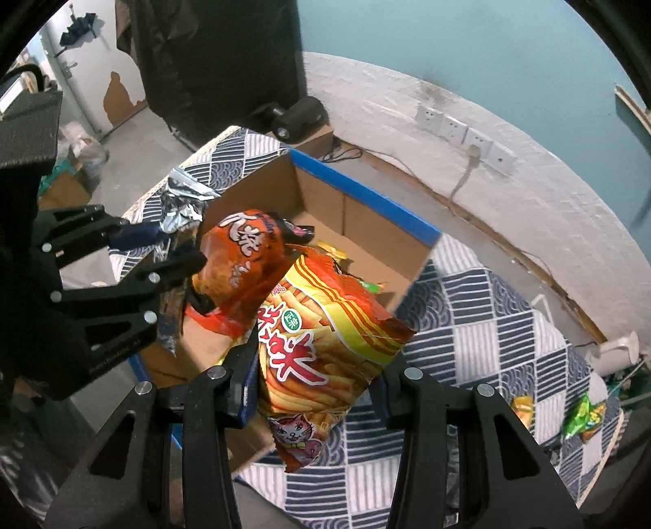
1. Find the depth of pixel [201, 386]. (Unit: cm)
6.9 cm.
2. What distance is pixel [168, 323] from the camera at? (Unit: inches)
6.6 in.
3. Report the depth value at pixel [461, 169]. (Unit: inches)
26.6 in.
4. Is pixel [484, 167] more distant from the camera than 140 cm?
No.
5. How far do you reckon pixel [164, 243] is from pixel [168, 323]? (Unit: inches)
2.6 in.
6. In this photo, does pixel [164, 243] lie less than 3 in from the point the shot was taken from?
No.
